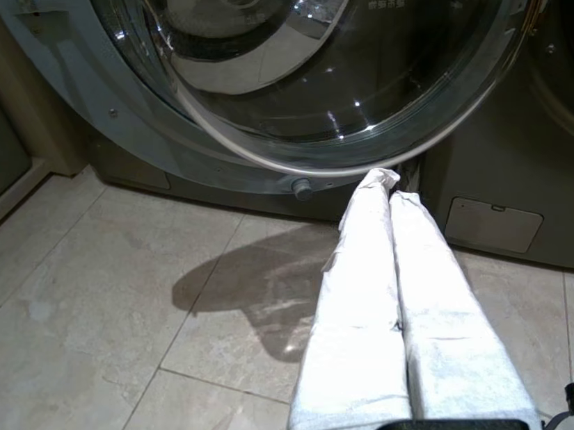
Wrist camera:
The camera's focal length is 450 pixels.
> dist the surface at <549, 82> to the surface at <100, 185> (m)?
Around 1.034 m.
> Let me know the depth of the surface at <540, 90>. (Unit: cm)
Around 63.5 cm.
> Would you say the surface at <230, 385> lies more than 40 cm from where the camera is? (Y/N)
Y.
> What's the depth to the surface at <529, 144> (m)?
Around 0.704 m.
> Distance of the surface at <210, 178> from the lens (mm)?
Around 597 mm.
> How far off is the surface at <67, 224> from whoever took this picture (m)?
Around 1.132 m.
